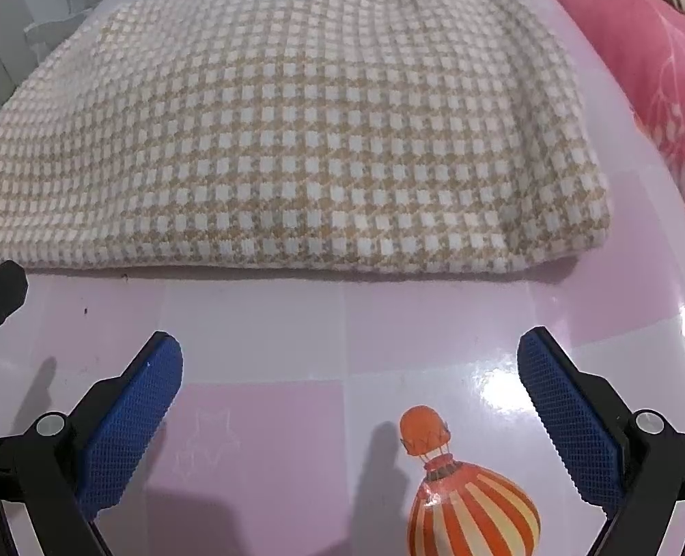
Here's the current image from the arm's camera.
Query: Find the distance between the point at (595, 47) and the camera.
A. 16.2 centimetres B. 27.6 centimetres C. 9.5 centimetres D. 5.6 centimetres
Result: B.
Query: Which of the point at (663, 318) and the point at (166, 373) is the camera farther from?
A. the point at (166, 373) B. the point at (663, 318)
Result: B.
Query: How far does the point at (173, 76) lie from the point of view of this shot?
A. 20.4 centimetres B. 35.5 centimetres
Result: A.
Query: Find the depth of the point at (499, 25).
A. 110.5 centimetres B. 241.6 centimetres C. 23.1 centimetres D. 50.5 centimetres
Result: C.
